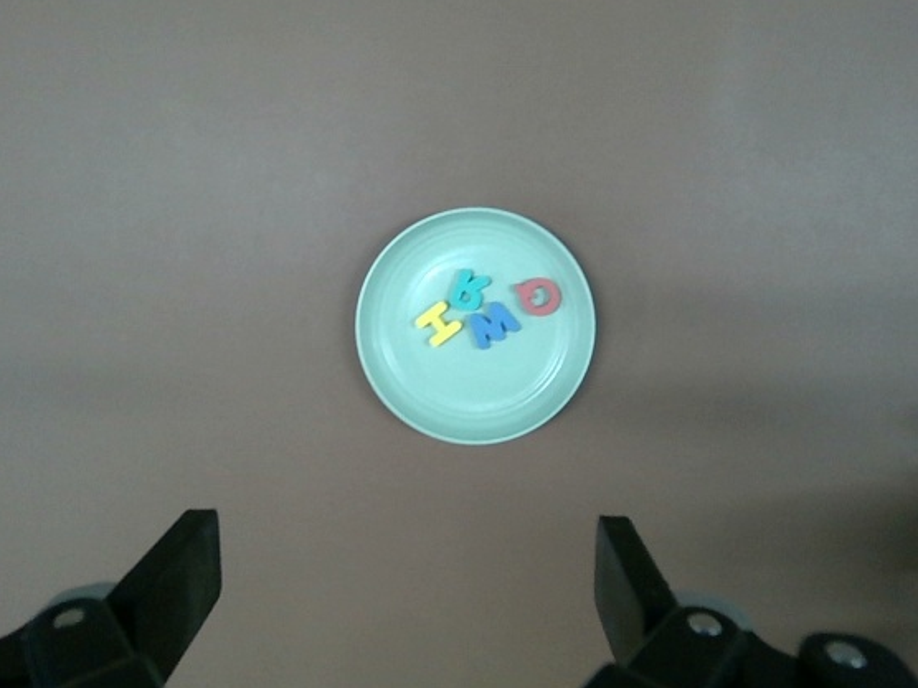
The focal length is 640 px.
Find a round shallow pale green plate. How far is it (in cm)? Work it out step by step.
Location: (464, 393)
Edges: (357, 325), (593, 325)
Span in the image = 593 - 357 = 236 px
Actual span ≈ 19.7 cm
Depth = focal length × actual span / span in the image = 640 × 19.7 / 236 = 53.4 cm
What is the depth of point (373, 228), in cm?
55.4
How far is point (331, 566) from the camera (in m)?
0.590
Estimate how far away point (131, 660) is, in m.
0.088
